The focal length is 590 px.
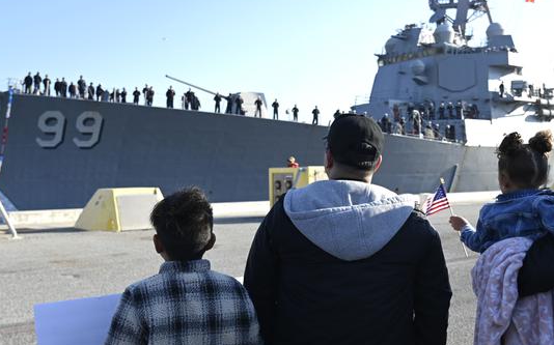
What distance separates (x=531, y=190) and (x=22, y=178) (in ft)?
68.0

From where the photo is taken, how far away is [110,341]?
1759 millimetres

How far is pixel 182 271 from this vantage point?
6.05 feet

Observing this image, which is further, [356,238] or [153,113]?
[153,113]

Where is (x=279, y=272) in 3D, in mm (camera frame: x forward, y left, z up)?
(1991, -10, -342)

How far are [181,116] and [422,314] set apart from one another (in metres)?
18.5

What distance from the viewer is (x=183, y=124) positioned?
2004cm

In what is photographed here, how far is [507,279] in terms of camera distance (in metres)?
1.92

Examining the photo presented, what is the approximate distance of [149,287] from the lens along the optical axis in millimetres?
1791

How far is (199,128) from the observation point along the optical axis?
795 inches

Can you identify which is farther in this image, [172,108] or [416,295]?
[172,108]

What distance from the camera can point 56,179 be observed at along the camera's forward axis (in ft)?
66.8

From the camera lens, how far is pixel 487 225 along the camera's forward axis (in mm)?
2163

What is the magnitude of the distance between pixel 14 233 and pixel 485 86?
861 inches

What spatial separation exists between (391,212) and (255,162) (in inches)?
770

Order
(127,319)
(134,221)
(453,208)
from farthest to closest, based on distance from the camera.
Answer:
(453,208)
(134,221)
(127,319)

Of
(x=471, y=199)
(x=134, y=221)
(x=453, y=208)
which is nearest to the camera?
(x=134, y=221)

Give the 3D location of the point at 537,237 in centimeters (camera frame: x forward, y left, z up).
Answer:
(200, -91, -23)

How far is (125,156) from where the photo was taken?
2022 cm

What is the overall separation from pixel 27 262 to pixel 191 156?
1220 centimetres

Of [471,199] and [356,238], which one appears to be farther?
[471,199]

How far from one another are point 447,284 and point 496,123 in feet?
86.0

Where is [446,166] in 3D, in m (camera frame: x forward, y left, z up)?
(24.30, -7.10, 0.26)
